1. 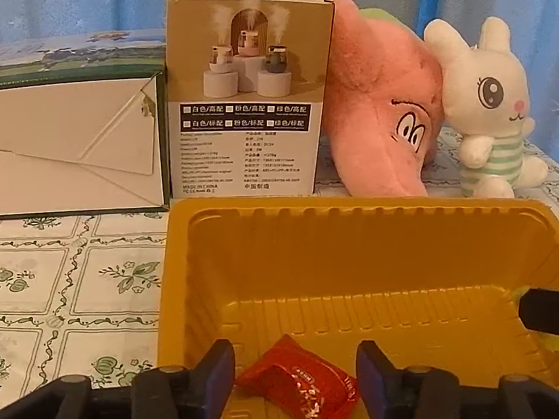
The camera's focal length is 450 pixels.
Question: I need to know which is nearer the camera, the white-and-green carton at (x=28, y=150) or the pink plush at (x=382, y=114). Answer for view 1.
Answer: Going with the white-and-green carton.

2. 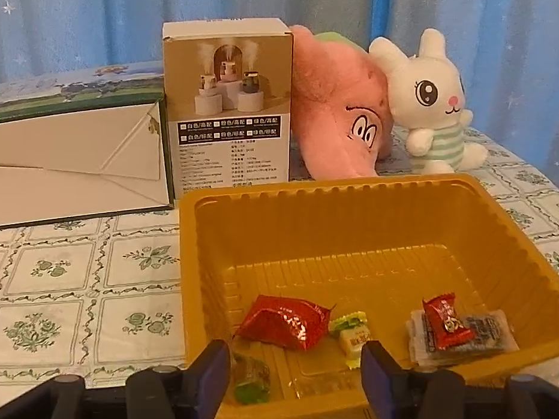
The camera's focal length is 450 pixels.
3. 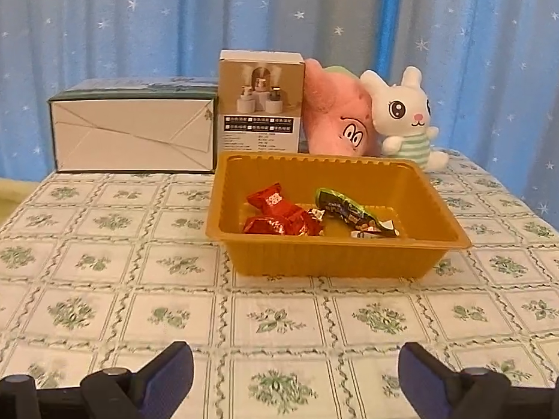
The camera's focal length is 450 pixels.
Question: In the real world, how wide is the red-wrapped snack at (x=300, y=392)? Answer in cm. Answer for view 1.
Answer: About 3.4 cm.

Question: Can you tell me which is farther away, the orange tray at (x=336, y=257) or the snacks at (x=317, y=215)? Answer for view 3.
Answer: The snacks is further.

